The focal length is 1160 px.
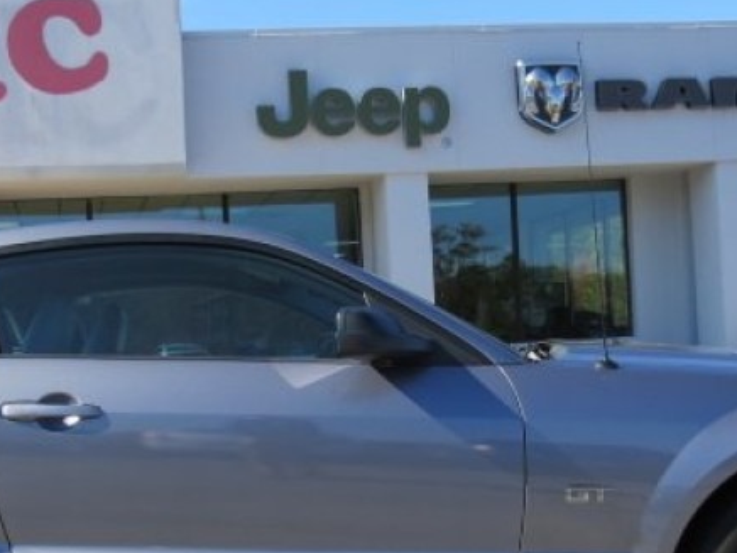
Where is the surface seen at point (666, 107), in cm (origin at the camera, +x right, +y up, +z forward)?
(395, 224, 1649)

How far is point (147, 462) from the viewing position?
11.0 feet

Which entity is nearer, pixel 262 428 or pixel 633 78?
pixel 262 428

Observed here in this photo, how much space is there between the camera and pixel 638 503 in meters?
3.49

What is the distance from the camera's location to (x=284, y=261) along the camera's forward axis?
3697 millimetres

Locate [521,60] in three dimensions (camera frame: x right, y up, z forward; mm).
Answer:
(1979, 2843, 16090)

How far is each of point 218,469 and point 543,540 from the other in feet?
3.20

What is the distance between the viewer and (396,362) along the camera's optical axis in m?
3.52

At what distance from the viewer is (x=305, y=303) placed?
366 cm

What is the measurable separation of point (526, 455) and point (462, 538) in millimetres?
308

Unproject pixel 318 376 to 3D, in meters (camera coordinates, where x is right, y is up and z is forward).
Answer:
(-0.15, -0.30, 3.49)

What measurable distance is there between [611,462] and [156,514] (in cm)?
134

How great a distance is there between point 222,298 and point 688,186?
15120mm

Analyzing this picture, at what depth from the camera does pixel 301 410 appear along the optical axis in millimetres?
3427

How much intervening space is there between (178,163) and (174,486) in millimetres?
11629

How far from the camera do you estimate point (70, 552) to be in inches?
130

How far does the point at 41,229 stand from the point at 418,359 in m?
1.28

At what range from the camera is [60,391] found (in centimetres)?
340

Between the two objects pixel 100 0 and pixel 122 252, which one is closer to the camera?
pixel 122 252

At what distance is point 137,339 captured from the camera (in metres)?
3.59

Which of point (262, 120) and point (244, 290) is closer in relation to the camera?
point (244, 290)
